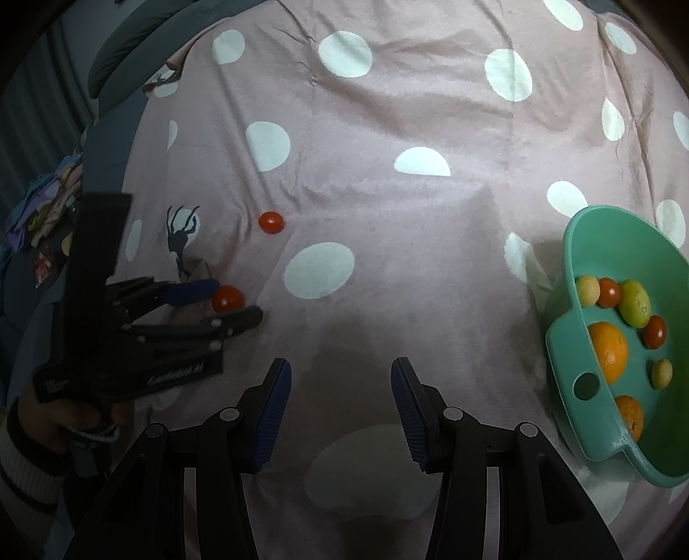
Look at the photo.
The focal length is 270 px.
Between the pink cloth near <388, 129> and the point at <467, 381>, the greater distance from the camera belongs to the pink cloth near <388, 129>.
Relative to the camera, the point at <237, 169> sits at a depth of 29.2 centimetres.
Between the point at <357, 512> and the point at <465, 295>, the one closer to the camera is the point at <357, 512>.
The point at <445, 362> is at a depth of 16.3 centimetres.
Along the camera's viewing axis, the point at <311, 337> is 20.2 centimetres out.
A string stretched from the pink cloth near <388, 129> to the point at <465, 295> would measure 23.2 centimetres.
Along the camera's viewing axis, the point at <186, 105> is 27.3 centimetres out.
